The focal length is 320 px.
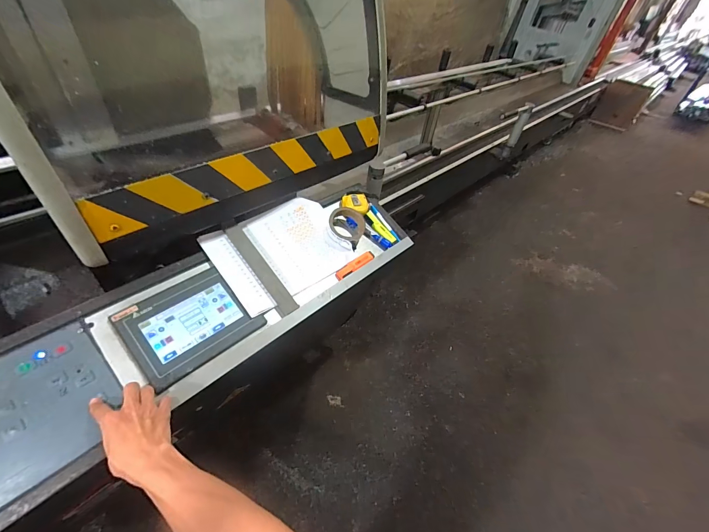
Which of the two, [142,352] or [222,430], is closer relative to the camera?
[142,352]

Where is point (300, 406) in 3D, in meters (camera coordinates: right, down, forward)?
(-0.246, 0.640, 1.454)

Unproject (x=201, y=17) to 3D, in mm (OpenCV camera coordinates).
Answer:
(-1010, -1641, 2112)

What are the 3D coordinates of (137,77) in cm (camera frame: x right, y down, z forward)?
(-57.8, -50.1, 85.0)

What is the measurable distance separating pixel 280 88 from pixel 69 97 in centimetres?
55.8

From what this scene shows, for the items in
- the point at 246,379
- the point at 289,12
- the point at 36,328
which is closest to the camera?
the point at 36,328

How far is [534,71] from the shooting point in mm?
2195

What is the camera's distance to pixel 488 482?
1.296 metres

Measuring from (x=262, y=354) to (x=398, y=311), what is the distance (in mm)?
826

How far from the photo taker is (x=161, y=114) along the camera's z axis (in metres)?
0.943

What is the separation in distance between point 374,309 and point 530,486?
1033 millimetres

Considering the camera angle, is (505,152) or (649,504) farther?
(505,152)

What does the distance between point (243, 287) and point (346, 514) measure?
1061 mm

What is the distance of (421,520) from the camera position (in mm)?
1202

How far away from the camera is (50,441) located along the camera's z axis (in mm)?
457

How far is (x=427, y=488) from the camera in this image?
1.273 metres

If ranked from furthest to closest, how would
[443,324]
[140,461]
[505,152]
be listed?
[505,152] > [443,324] > [140,461]

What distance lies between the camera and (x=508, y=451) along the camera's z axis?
4.530ft

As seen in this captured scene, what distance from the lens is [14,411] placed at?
461 millimetres

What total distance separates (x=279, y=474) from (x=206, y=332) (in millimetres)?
964

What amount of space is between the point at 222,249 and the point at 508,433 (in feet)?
4.831

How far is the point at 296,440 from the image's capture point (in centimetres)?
135.4
